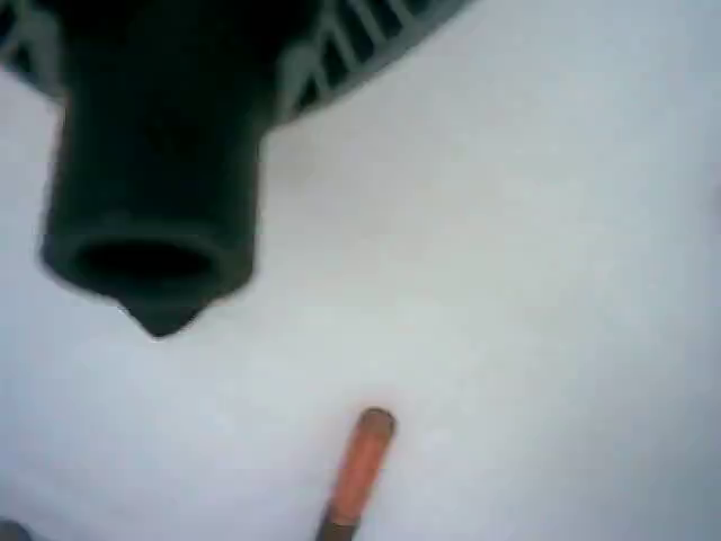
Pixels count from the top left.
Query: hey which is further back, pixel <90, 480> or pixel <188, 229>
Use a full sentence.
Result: When pixel <90, 480> and pixel <188, 229> are compared by camera distance, the farther is pixel <90, 480>.
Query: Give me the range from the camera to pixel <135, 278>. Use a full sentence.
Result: Pixel <135, 278> lies at roughly 7.5 cm from the camera.
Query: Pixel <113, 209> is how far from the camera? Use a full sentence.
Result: The distance between the lens and pixel <113, 209> is 6.2 cm.
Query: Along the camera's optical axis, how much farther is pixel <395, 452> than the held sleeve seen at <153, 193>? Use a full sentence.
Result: Pixel <395, 452> is more remote from the camera than the held sleeve seen at <153, 193> by 15.1 cm.
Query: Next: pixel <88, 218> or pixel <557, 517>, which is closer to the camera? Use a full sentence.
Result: Of pixel <557, 517> and pixel <88, 218>, the one nearer the lens is pixel <88, 218>.
